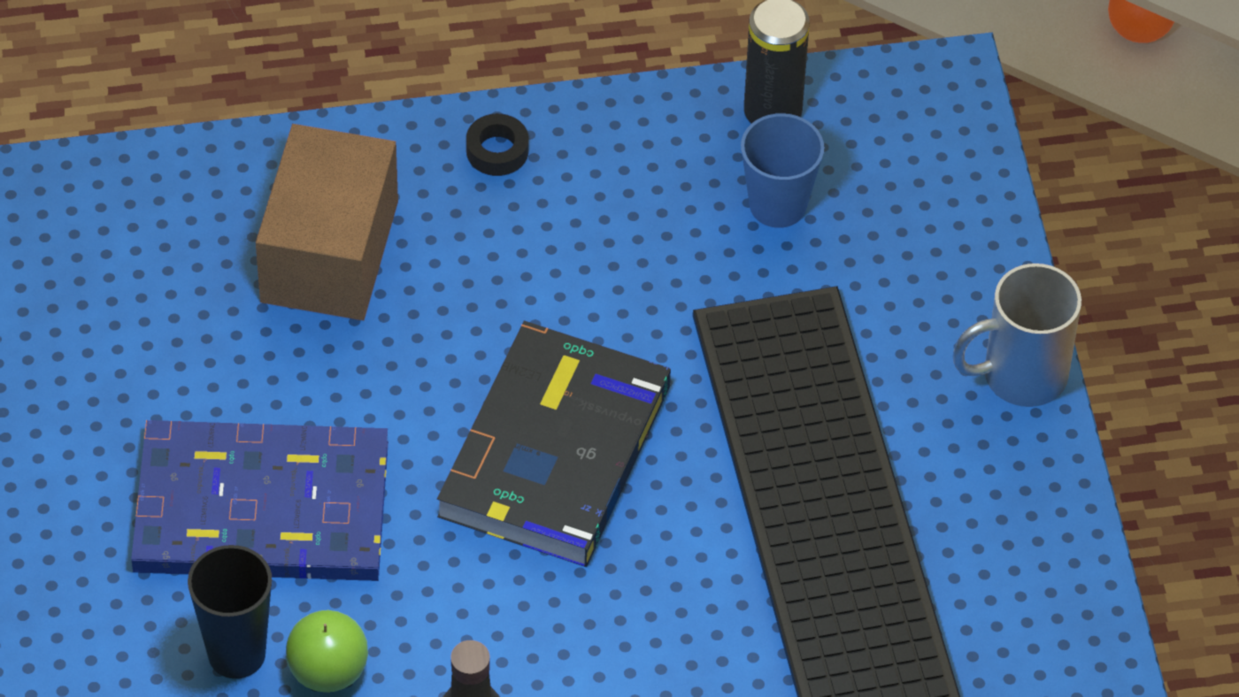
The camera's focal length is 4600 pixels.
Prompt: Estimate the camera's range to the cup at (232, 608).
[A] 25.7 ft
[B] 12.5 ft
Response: B

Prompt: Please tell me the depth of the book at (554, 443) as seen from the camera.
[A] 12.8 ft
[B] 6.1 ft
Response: A

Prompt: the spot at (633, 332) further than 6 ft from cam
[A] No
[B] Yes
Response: B

